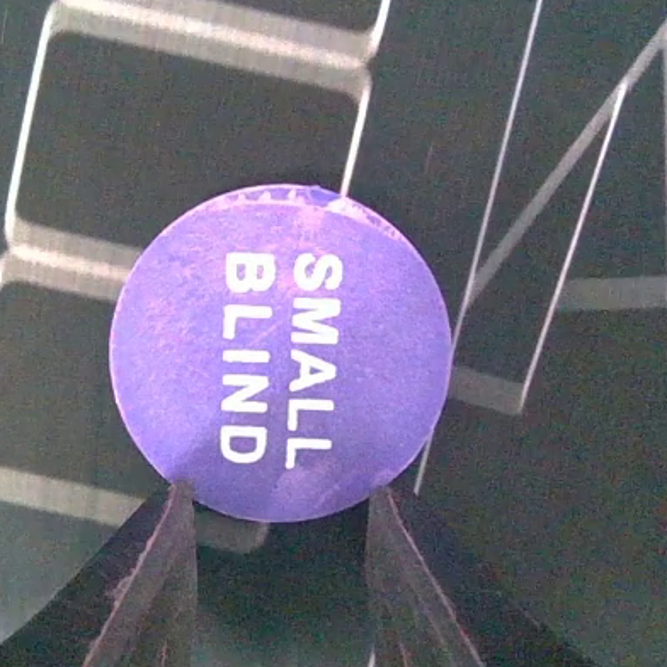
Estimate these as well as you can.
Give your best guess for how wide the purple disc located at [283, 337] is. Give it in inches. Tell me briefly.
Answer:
I'd estimate 1.8 inches.
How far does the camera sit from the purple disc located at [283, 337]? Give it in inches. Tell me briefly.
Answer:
Depth: 3.4 inches.
